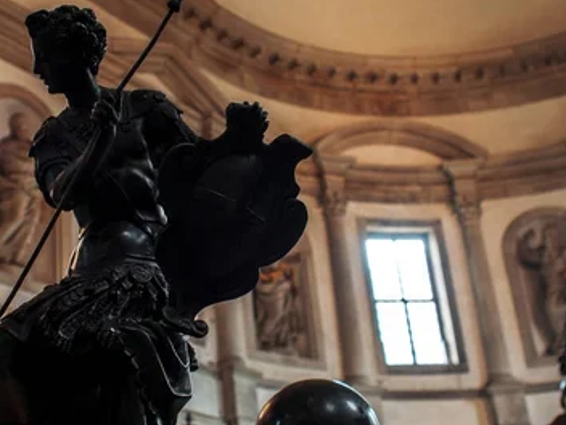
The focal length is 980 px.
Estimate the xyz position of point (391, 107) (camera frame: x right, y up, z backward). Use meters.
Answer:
(1.78, 1.74, -16.26)

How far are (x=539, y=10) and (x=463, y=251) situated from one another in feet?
14.0

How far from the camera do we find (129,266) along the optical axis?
9.12ft

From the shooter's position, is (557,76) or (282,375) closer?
(282,375)

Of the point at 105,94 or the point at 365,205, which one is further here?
the point at 365,205

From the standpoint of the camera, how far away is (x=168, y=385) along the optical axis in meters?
2.64

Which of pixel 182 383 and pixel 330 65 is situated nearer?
pixel 182 383

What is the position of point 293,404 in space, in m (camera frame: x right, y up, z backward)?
(0.04, -0.73, -3.74)

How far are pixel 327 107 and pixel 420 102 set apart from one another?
1660 millimetres

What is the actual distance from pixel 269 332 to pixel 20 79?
4.93 meters

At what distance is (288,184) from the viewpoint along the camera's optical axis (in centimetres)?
320

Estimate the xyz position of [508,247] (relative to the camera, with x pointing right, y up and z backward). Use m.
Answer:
(3.54, -0.54, -15.65)

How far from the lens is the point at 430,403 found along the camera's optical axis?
1426 centimetres

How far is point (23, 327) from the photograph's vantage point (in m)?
2.60

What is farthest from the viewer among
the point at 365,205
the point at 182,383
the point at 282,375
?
the point at 365,205

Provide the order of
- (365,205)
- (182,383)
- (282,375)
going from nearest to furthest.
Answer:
1. (182,383)
2. (282,375)
3. (365,205)

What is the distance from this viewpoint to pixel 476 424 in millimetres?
14211

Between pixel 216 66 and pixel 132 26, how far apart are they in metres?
1.88

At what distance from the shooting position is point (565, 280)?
15.3 metres

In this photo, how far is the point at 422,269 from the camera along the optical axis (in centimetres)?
1564

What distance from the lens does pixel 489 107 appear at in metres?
16.3

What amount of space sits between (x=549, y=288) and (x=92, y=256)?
13294 millimetres

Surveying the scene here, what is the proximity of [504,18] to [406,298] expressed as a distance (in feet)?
16.5
